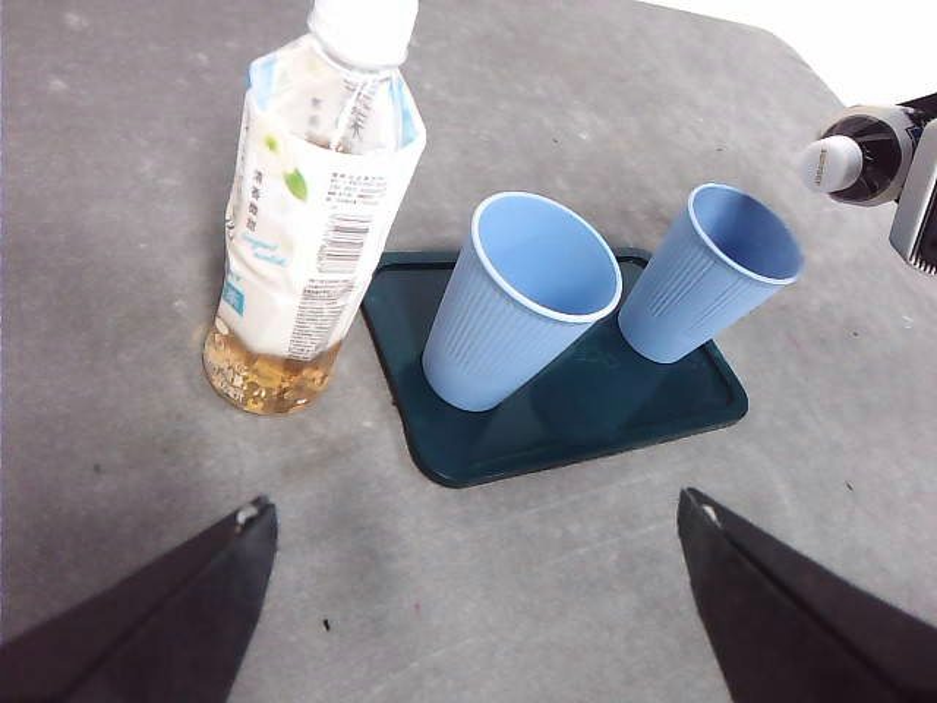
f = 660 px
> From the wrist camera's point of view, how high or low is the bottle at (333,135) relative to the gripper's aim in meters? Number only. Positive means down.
-0.061
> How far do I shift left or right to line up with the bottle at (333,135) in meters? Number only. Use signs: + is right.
-0.051
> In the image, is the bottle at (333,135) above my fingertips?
yes
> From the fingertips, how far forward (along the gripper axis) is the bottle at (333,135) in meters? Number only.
0.134
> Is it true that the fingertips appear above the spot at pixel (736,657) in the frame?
yes
